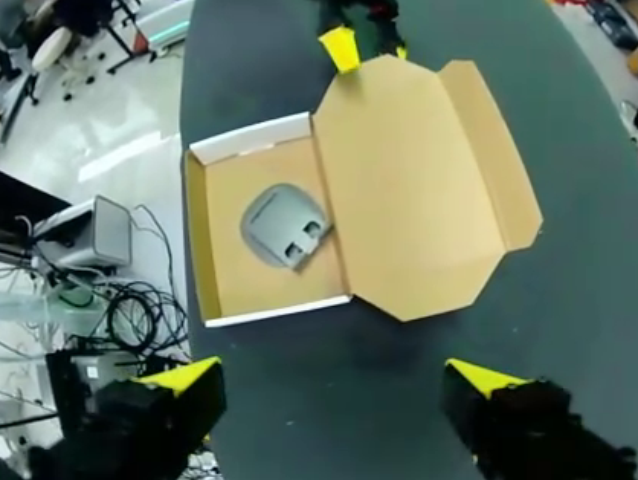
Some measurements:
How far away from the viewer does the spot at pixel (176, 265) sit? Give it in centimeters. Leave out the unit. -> 105.1
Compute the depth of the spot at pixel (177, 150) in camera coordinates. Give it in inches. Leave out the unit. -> 49.3
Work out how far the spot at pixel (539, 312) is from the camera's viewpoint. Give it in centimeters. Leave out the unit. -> 29.0
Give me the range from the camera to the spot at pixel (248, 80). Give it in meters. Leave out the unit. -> 0.397
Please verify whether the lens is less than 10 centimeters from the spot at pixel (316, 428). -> Nope.
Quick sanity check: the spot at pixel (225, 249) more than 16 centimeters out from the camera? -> Yep.
